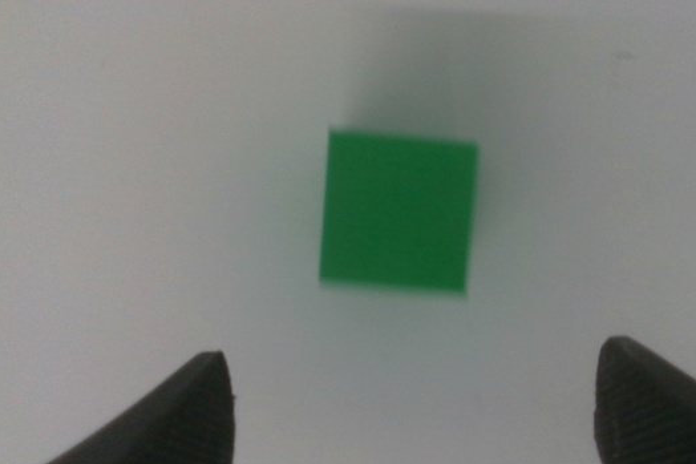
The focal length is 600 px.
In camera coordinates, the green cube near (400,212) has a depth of 7.6 inches.
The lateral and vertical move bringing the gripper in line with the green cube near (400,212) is 0.1 inches left and 0.5 inches up.
